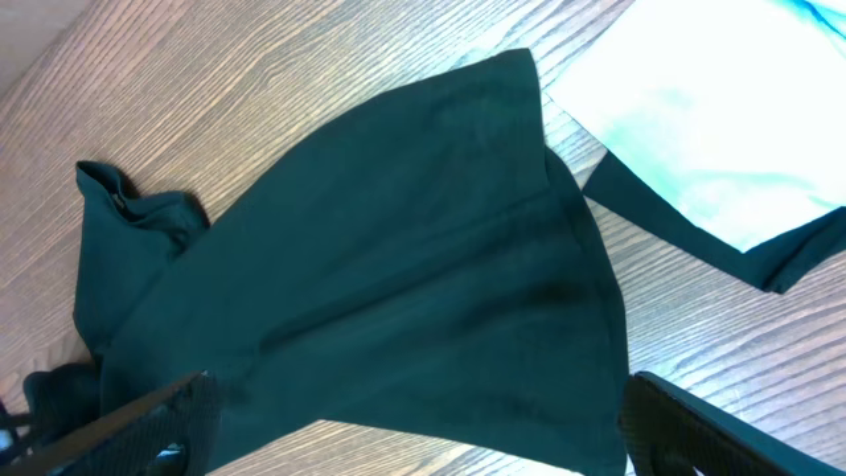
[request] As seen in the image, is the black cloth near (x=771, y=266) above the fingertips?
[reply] yes
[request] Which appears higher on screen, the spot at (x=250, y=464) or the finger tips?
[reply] the finger tips
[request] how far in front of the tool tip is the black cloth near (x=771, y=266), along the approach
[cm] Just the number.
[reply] 18.7
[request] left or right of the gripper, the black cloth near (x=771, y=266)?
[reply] right
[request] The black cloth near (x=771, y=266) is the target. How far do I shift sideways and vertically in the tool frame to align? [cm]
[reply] 24.1 to the right / 6.9 down
